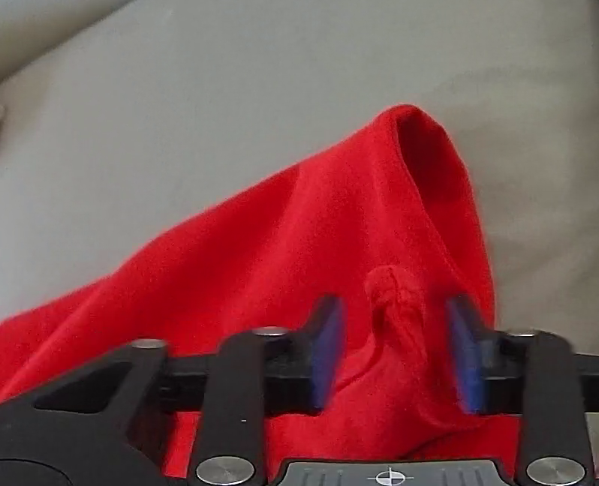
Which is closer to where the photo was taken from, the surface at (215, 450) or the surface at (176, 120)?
The surface at (215, 450)
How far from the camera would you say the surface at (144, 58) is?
Roughly 404 mm
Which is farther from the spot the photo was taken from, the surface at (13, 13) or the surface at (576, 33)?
The surface at (13, 13)
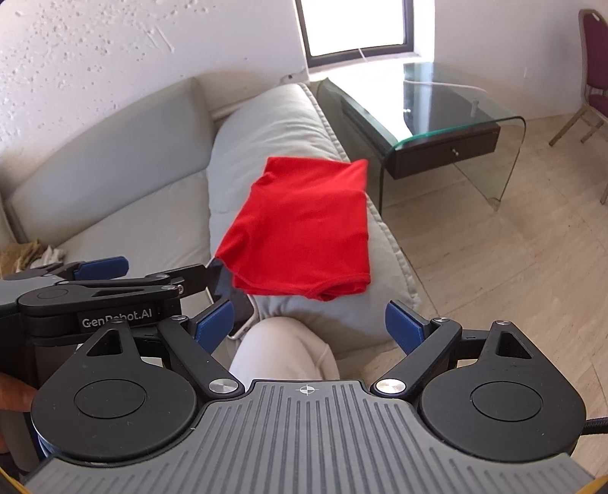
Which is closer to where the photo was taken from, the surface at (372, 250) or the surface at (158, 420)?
The surface at (158, 420)
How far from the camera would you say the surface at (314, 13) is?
Roughly 748 mm
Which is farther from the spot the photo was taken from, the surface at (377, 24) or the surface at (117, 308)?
The surface at (377, 24)
